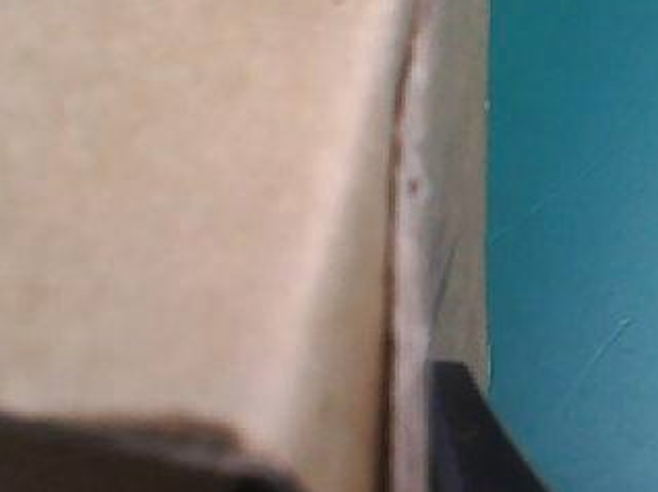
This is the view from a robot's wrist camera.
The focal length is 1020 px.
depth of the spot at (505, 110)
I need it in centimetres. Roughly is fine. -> 30 centimetres
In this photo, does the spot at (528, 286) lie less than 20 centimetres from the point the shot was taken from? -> no
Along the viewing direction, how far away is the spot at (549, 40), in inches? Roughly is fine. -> 12 inches
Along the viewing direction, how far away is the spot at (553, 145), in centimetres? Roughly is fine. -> 29 centimetres
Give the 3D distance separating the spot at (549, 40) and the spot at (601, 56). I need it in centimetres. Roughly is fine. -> 2 centimetres
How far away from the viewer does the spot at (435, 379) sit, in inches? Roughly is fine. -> 4 inches
